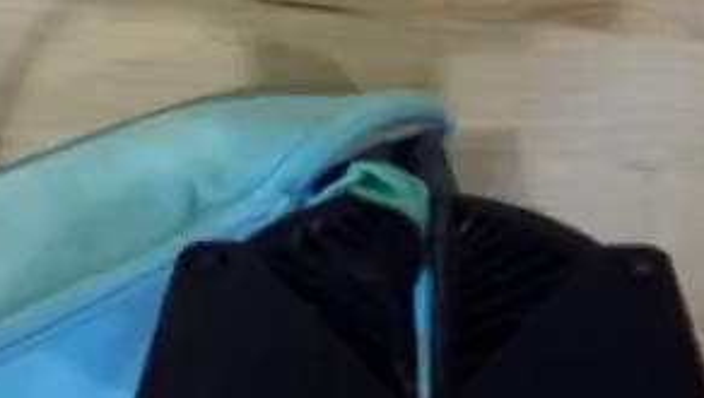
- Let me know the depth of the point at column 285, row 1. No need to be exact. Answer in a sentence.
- The point at column 285, row 1 sits about 11 inches away.
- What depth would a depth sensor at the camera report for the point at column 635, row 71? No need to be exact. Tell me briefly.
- Estimated at 12 inches.
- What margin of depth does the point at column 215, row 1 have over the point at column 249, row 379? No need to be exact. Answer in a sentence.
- That's about 5 inches.
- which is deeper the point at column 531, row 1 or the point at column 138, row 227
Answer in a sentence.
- The point at column 531, row 1 lies farther out.
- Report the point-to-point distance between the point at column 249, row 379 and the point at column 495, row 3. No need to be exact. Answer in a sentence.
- I'd say 7 inches.
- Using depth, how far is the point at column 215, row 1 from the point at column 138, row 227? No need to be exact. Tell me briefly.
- Best guess: 4 inches.
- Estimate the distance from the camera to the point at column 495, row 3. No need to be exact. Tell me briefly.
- Close to 11 inches.
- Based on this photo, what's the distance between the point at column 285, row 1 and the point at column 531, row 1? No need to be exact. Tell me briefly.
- Estimated: 3 inches.
